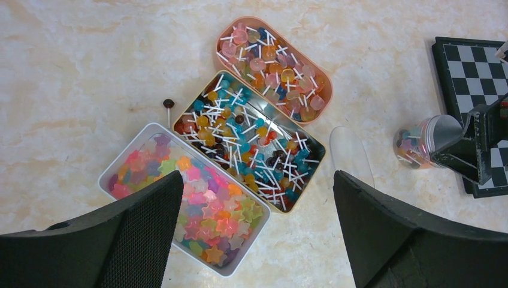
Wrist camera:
**Figure out the distance from the fingertips to the small jar. Use centimeters.**
approximately 36 cm

